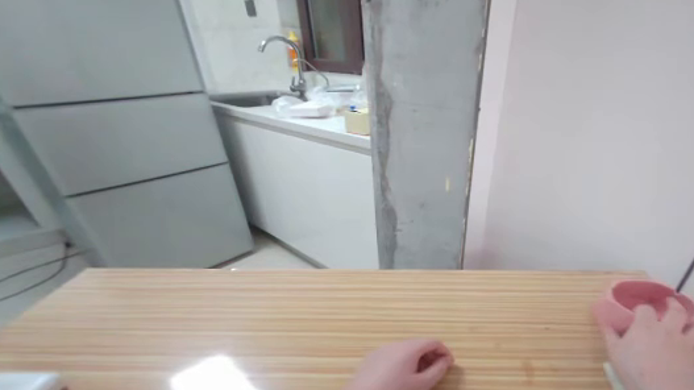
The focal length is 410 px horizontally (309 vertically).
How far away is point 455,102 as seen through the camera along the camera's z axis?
2.156 feet

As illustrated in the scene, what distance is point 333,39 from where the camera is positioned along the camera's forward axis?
2.152 meters

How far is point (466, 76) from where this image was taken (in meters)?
0.623

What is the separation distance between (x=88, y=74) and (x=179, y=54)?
262mm

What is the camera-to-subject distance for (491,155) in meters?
0.714

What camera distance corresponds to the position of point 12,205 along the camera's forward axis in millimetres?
2517

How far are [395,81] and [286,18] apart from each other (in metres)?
1.627

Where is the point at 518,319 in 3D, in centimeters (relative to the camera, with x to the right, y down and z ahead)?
(21.9, 20.8, 47.4)

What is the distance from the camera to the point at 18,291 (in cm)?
196.1

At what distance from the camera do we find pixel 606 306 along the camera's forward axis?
42.0 cm

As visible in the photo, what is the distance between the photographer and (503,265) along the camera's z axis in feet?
2.594

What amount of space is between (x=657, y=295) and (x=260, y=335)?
49.0 centimetres

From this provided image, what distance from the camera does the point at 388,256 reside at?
1017mm

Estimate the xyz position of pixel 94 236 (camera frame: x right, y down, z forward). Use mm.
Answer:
(-853, 195, 1544)

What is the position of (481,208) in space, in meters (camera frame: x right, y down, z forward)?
(0.272, 0.036, 0.784)
